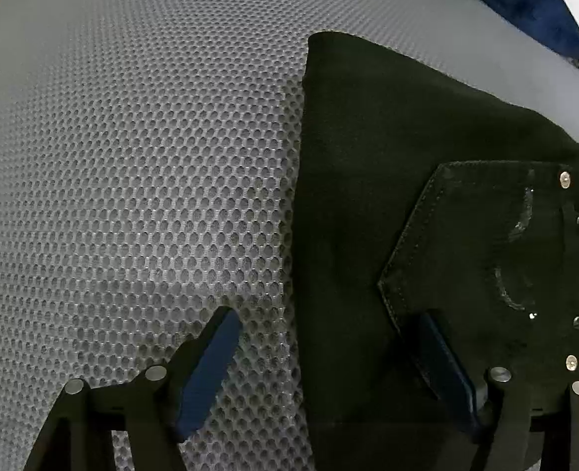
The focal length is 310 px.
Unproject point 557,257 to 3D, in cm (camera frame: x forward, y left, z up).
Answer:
(11.6, -14.0, -1.3)

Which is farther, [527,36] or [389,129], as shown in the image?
[527,36]

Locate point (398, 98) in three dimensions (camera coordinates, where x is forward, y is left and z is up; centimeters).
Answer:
(12.8, -5.0, 6.5)

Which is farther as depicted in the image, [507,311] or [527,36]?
[527,36]

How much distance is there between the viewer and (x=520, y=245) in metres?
0.12

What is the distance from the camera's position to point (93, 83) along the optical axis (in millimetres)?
144

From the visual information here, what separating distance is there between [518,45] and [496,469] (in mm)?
436

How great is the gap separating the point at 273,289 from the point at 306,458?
0.276ft

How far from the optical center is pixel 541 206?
0.12 meters

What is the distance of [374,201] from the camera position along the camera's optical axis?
0.408ft

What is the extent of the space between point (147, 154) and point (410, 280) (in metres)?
0.14

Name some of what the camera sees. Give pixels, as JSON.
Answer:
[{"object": "grey mesh mattress", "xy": [127, 192]}]

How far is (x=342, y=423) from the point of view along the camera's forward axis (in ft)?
0.36

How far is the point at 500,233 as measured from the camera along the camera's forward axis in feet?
0.39

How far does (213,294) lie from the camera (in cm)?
13.0

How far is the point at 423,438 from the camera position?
10.2 cm

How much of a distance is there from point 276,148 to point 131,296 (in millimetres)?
101
